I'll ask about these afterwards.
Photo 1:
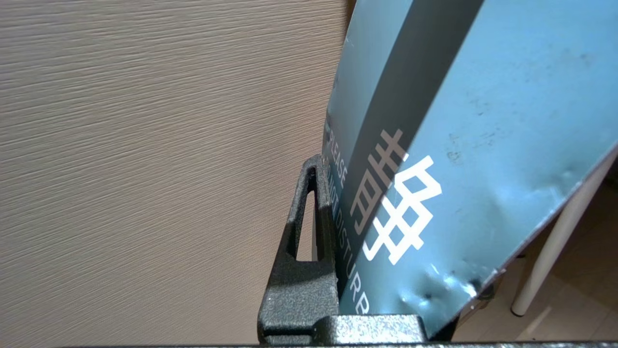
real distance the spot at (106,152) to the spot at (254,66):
67 millimetres
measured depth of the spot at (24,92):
93 millimetres
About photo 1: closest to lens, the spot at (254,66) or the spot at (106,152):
the spot at (106,152)
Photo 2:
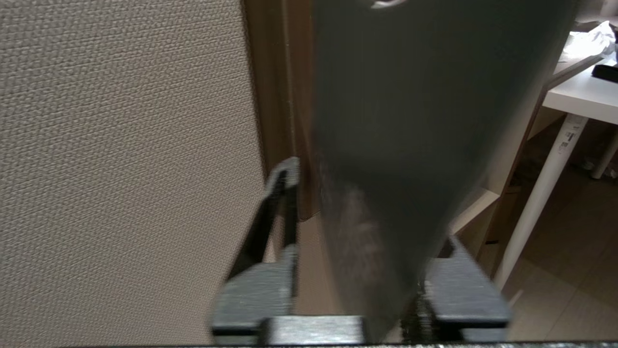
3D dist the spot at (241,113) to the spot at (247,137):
14 millimetres
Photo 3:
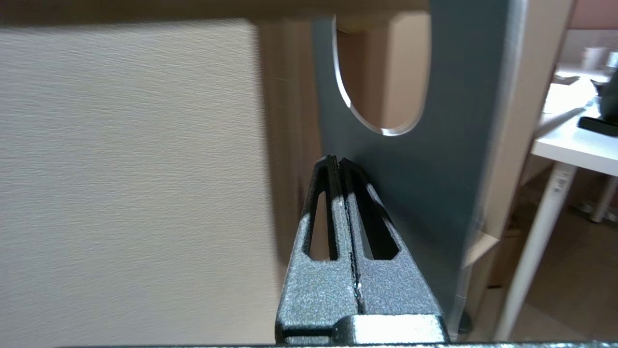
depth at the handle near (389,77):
164 millimetres
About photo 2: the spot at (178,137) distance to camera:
142 millimetres
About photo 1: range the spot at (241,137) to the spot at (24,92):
75 millimetres
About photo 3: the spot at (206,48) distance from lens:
131 millimetres
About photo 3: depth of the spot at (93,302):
147 millimetres
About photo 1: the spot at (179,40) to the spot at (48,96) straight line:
45 millimetres
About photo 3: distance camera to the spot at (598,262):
1306 millimetres
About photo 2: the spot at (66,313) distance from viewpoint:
140 millimetres
